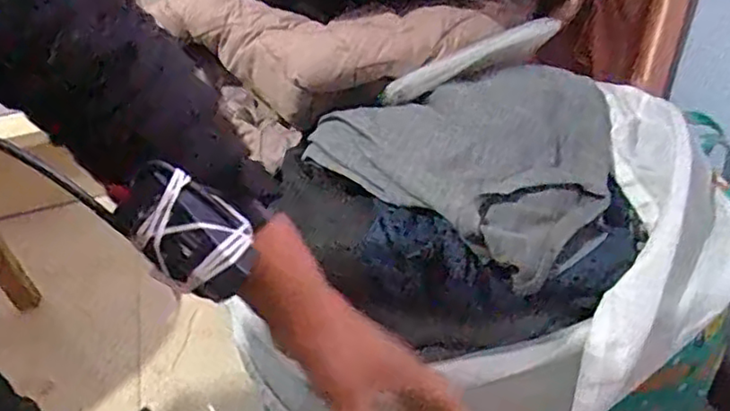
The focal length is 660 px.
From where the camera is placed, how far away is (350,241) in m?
0.617

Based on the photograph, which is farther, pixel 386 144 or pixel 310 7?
pixel 310 7

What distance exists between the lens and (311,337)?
36.4 cm

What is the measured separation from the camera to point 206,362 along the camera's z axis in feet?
3.619

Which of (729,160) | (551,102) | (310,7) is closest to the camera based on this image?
(551,102)

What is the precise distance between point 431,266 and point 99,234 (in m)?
0.794

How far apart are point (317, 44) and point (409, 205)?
0.222 metres

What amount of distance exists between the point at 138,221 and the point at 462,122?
395 mm

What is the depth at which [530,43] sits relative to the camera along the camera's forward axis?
0.717 meters

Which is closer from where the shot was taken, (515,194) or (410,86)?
(515,194)

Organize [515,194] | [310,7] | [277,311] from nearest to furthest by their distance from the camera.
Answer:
1. [277,311]
2. [515,194]
3. [310,7]

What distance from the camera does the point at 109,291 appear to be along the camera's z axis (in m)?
1.160

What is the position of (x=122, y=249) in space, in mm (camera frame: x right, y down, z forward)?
(-431, 77, 1163)

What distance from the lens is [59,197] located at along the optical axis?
3.856 ft

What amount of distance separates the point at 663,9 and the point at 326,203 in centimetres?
50.8

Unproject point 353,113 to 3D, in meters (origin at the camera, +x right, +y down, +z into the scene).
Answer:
(-0.012, -0.096, 0.682)

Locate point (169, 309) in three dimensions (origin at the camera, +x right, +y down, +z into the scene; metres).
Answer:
(-0.339, 0.180, 1.140)

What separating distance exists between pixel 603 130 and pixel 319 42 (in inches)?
11.97

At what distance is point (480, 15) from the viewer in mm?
780

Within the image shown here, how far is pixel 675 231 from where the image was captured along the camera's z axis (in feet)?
1.946

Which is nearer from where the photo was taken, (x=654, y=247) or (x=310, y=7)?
(x=654, y=247)

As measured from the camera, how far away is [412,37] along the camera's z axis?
72.7 centimetres

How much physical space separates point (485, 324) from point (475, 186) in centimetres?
12.2
